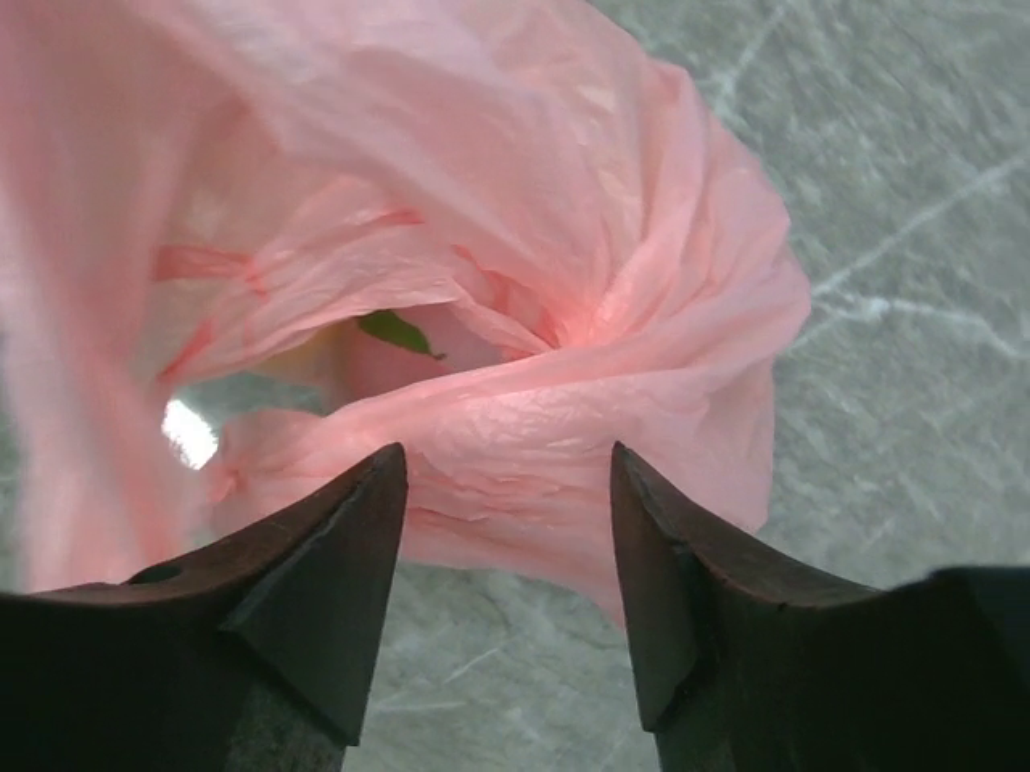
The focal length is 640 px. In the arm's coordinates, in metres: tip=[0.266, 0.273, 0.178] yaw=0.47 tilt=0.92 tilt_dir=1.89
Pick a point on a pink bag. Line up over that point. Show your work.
Pink bag: at (570, 213)
Spot straight below the gripper: (502, 460)
Gap right in the picture ~ 0.019 m
Gap up in the picture ~ 0.064 m
Picture right, in the arm's axes = (cos(yaw), sin(yaw)) = (cos(0.47), sin(0.47)) = (0.892, 0.453)
Picture up, in the arm's axes = (-sin(yaw), cos(yaw)) = (-0.453, 0.892)
Move = gap right * picture right + gap up * picture up = 0.019 * (0.892, 0.453) + 0.064 * (-0.453, 0.892) = (-0.012, 0.066) m
Target = tip + move = (0.266, 0.273) + (-0.012, 0.066) = (0.254, 0.339) m
Distance to move = sqrt((-0.012)**2 + 0.066**2) = 0.067 m
Lined up already (within 0.02 m)? 0.067 >= 0.02, so no
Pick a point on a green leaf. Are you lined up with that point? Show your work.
Green leaf: at (383, 325)
Spot straight below the gripper: (502, 460)
Gap right in the picture ~ -0.034 m
Gap up in the picture ~ 0.046 m
Picture right, in the arm's axes = (cos(yaw), sin(yaw)) = (cos(0.47), sin(0.47)) = (0.892, 0.453)
Picture up, in the arm's axes = (-sin(yaw), cos(yaw)) = (-0.453, 0.892)
Move = gap right * picture right + gap up * picture up = -0.034 * (0.892, 0.453) + 0.046 * (-0.453, 0.892) = (-0.051, 0.026) m
Target = tip + move = (0.266, 0.273) + (-0.051, 0.026) = (0.215, 0.299) m
Distance to move = sqrt((-0.051)**2 + 0.026**2) = 0.057 m
Lined up (within 0.02 m)? 0.057 >= 0.02, so no
